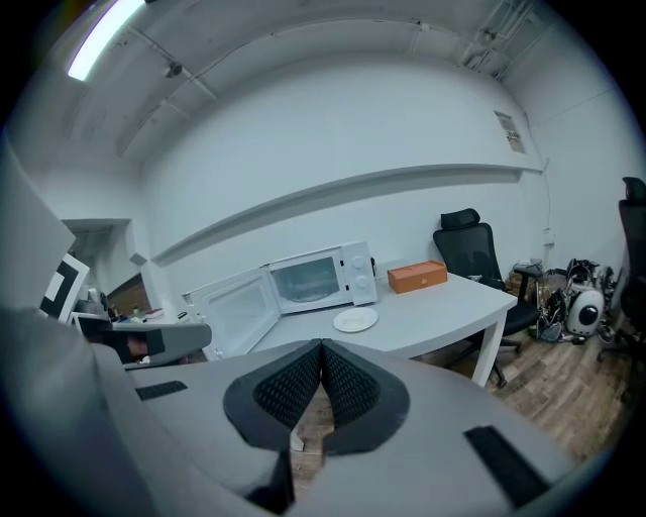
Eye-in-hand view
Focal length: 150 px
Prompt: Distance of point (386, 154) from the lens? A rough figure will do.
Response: 101 cm

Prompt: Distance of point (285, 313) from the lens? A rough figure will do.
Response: 67 cm

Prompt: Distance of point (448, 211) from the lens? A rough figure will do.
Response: 113 cm

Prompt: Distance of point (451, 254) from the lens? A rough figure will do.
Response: 101 cm

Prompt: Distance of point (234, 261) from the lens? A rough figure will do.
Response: 143 cm

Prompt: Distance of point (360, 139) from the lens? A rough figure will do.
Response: 102 cm

